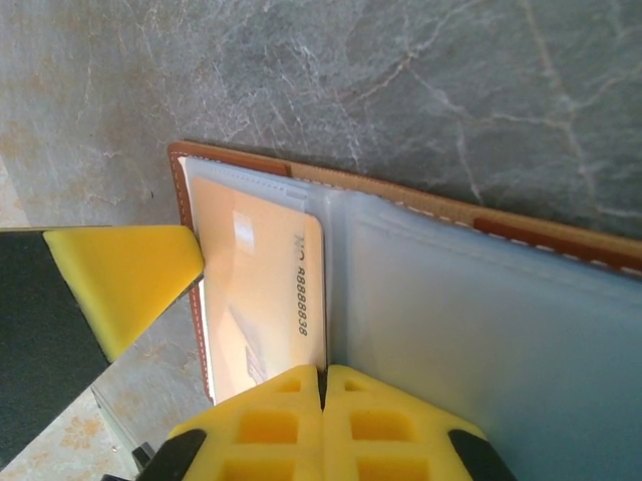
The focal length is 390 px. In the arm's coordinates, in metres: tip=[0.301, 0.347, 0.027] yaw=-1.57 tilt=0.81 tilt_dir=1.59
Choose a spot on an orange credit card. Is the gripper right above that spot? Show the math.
Orange credit card: at (261, 291)
Where the gripper would land: (349, 367)
Gap right in the image ≈ -0.024 m
Gap up in the image ≈ 0.015 m
Image right, in the arm's axes = (cos(yaw), sin(yaw)) = (cos(-1.57), sin(-1.57)) = (0.001, -1.000)
Image up, in the arm's axes = (-sin(yaw), cos(yaw)) = (1.000, 0.001)
Move = gap right · image right + gap up · image up = -0.024 · (0.001, -1.000) + 0.015 · (1.000, 0.001) = (0.015, 0.024) m
Target = tip + move = (0.301, 0.347) + (0.015, 0.024) = (0.316, 0.371) m
Distance to move = √(0.015² + 0.024²) = 0.028 m
Lined up (within 0.02 m)? 0.028 ≥ 0.02, so no
